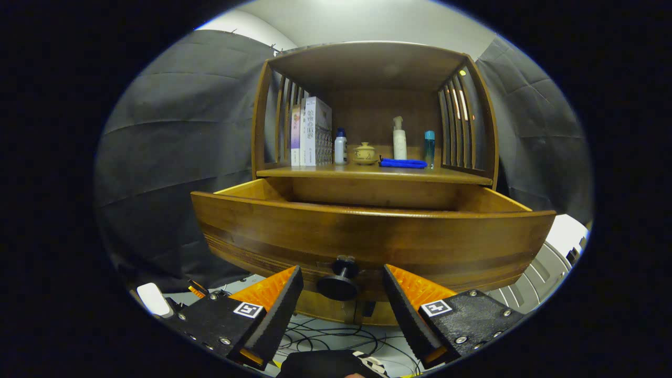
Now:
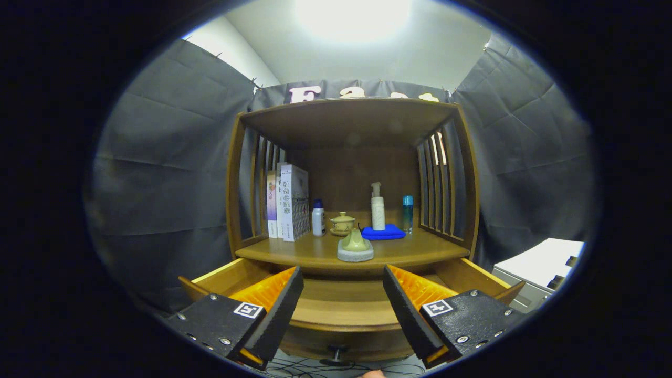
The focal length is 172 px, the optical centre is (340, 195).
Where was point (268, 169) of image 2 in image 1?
[293, 104]
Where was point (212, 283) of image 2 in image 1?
[227, 197]
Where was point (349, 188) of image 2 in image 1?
[373, 125]
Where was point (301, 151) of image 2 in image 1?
[324, 93]
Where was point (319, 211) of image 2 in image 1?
[341, 139]
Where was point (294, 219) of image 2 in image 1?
[317, 145]
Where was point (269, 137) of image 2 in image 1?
[294, 79]
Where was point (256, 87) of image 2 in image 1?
[276, 51]
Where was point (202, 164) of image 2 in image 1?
[226, 115]
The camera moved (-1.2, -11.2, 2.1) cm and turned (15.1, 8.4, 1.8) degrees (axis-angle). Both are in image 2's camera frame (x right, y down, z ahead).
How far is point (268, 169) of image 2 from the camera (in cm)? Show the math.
Match in image 1: (293, 104)
Lens distortion: too large to triangulate
Depth ≈ 50.7 cm
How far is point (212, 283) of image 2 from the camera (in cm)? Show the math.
Match in image 1: (227, 197)
Lens distortion: too large to triangulate
Depth ≈ 21.2 cm
